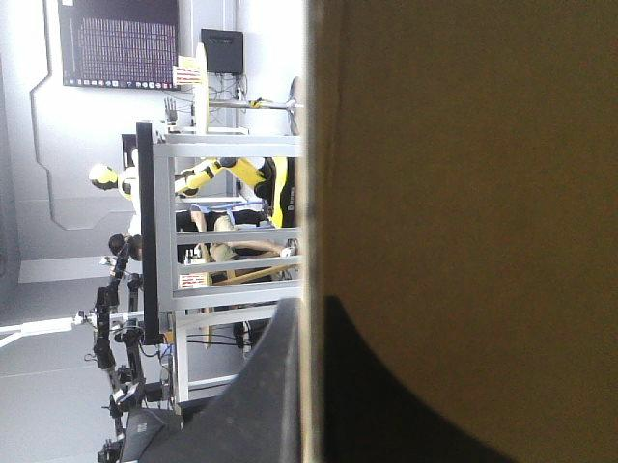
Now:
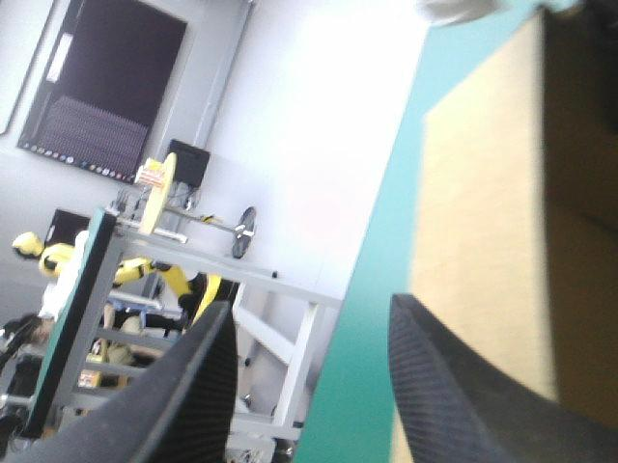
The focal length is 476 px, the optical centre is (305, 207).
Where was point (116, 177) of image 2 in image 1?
[163, 87]
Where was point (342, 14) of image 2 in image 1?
out of view
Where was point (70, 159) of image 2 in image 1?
[116, 83]
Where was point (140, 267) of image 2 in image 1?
[207, 169]
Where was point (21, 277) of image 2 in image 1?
[113, 205]
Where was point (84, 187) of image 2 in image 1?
[138, 106]
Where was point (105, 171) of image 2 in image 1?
[151, 84]
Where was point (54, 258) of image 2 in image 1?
[127, 182]
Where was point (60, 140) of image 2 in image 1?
[99, 66]
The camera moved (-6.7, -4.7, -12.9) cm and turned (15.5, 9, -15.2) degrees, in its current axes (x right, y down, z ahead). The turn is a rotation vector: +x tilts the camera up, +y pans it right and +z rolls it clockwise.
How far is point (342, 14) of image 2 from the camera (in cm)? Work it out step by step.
Same point in image 1: out of view, so can't triangulate
Estimated depth: about 321.8 cm
